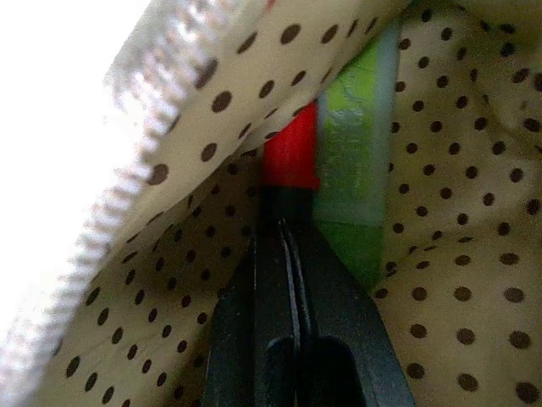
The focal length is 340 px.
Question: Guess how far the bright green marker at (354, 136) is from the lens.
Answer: Approximately 9.4 centimeters.

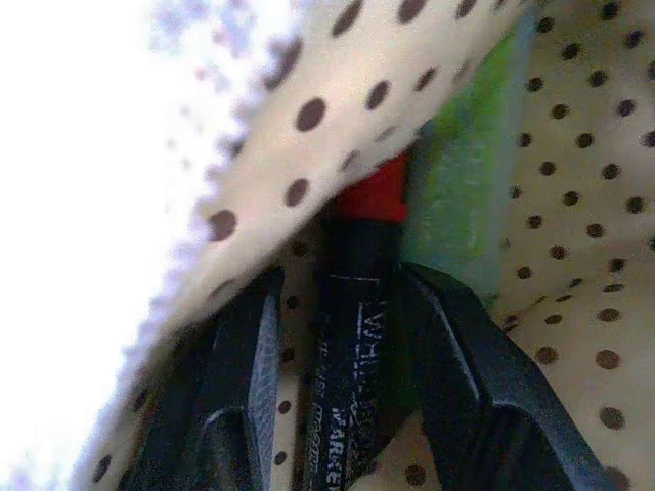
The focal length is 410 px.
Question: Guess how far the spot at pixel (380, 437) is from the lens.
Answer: Approximately 10.5 centimeters.

